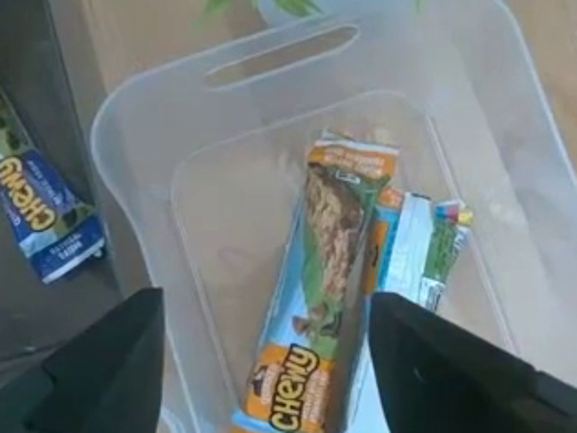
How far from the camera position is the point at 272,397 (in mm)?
225

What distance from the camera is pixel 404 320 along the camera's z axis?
98mm

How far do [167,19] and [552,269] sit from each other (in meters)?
0.20

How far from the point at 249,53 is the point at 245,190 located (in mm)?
71

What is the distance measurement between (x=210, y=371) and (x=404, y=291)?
88 millimetres

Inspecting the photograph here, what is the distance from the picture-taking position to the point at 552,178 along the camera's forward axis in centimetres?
25.9

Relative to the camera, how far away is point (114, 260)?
248 millimetres

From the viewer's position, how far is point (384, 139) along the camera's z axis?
0.26m

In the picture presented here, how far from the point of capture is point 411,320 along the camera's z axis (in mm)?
96

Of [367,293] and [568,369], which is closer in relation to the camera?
[367,293]

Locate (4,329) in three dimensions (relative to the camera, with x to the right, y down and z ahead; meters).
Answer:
(-0.125, 0.050, 0.244)

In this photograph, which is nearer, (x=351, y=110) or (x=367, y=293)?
(x=367, y=293)

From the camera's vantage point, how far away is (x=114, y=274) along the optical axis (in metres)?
0.25

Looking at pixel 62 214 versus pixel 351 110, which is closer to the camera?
pixel 62 214

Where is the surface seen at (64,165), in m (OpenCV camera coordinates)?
(-0.099, -0.023, 0.251)

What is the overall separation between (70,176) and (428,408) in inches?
8.02

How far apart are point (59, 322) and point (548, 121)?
22.5cm

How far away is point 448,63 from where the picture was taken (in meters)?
0.26

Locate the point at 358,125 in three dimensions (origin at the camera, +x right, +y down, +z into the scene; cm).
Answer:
(2.9, -3.9, 26.0)

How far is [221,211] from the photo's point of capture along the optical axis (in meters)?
0.26

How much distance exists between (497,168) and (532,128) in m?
0.02
